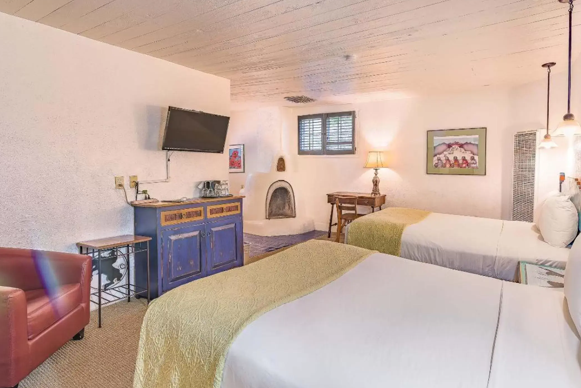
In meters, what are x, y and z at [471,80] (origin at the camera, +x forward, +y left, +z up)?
(3.66, -2.35, 1.47)

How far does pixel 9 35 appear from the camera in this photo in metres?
2.64

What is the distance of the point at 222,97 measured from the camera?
4.16 metres

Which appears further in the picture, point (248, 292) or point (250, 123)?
point (250, 123)

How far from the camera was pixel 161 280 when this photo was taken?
3.31 meters

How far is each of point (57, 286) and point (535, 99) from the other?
5253 mm

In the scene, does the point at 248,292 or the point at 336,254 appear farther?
the point at 336,254

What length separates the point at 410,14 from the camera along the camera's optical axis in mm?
2060

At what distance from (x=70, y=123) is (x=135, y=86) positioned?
701 mm

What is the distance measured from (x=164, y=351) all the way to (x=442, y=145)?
449 cm

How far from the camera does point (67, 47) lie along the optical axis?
9.58 ft

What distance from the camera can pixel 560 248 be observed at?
2311 mm

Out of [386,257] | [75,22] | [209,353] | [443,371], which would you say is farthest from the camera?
[75,22]

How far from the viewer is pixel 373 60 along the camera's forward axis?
10.2 feet

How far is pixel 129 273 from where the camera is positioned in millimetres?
3511

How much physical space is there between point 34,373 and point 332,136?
4.80m

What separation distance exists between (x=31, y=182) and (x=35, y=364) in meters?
1.38

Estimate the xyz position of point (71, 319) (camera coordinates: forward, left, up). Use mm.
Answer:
(2537, 1488, -852)

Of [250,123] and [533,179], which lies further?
[250,123]

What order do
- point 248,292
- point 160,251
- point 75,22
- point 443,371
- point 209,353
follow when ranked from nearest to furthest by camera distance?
1. point 443,371
2. point 209,353
3. point 248,292
4. point 75,22
5. point 160,251

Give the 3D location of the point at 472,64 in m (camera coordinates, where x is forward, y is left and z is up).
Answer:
(3.03, -1.97, 1.39)

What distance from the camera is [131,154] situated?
3.43 metres

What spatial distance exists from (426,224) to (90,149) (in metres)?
3.33
